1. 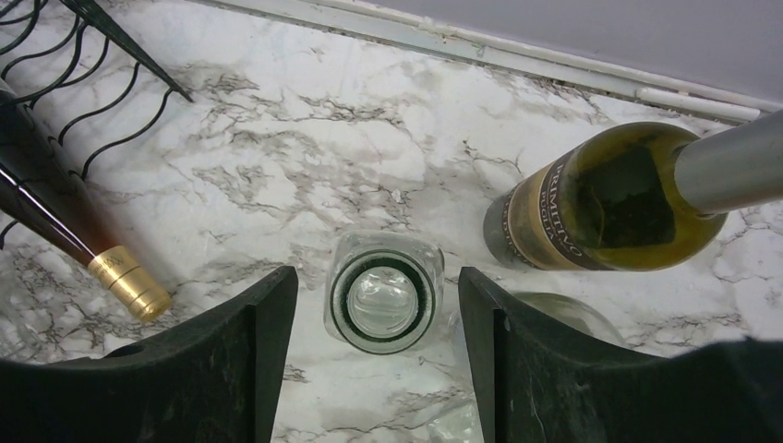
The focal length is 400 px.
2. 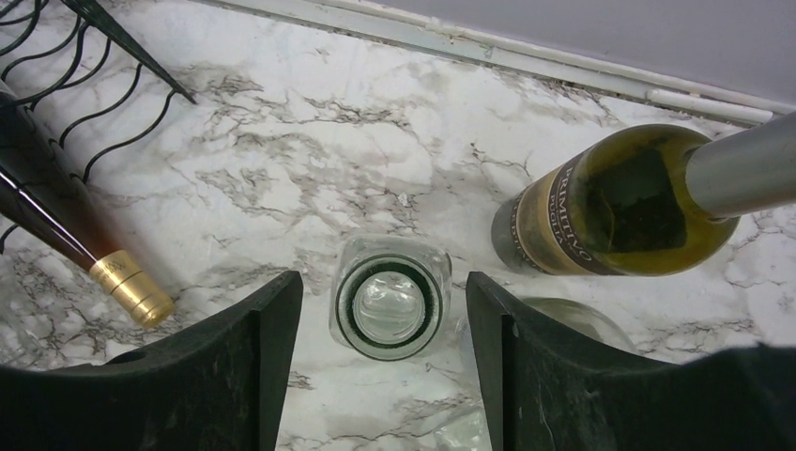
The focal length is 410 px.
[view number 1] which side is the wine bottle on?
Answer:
Left
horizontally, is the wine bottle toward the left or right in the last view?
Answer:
Left
